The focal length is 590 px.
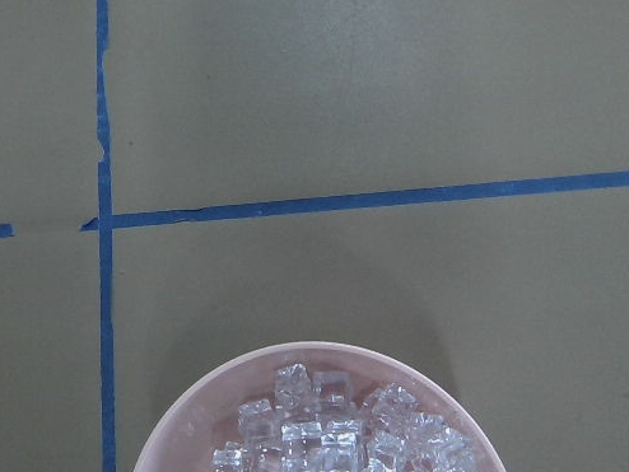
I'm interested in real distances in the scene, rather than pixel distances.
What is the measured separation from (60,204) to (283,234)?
0.168 metres

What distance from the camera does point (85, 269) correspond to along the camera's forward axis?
0.419 meters

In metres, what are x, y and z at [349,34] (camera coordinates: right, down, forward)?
(0.025, -0.145, 0.425)

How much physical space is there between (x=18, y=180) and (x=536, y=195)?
0.372 metres

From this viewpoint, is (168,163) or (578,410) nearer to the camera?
(578,410)

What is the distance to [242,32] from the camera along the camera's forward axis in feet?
1.412

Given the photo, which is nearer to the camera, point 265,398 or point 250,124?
point 265,398

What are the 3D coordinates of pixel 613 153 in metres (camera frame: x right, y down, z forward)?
(0.199, -0.056, 0.405)

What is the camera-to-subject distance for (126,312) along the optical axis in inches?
16.29

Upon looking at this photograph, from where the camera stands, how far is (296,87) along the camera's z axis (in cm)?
42.3

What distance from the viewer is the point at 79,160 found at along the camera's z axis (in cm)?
42.8

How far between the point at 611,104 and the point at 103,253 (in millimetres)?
368

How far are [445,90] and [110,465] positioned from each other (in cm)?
35.0

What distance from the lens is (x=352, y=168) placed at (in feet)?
1.360

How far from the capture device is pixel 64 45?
439 millimetres

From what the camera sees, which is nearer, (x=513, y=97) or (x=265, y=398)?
(x=265, y=398)

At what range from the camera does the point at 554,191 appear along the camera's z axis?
0.404 meters

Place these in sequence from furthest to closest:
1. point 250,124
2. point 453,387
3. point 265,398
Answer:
point 250,124
point 453,387
point 265,398

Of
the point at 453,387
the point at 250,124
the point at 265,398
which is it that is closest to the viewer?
the point at 265,398

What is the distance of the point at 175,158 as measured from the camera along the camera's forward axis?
42.3 centimetres

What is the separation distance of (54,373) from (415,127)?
0.310 metres

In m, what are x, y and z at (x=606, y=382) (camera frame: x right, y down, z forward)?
(0.187, 0.094, 0.390)

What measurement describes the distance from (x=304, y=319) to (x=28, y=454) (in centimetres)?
21.8
